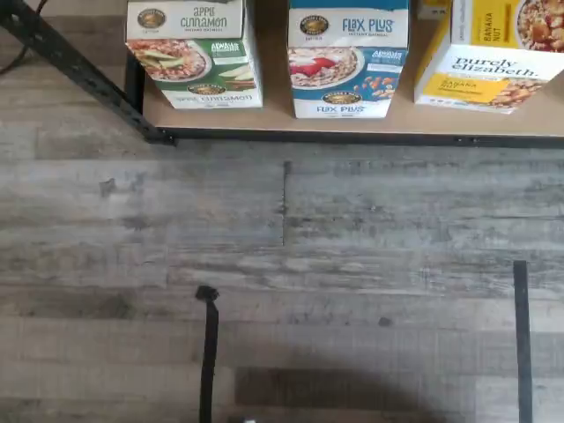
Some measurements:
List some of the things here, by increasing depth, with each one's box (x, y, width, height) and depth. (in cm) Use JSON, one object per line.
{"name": "yellow cereal box", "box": [415, 0, 149, 114], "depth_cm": 56.3}
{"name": "blue oatmeal box", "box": [287, 0, 122, 118], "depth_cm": 57.5}
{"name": "green oatmeal box", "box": [126, 0, 137, 109], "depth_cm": 58.3}

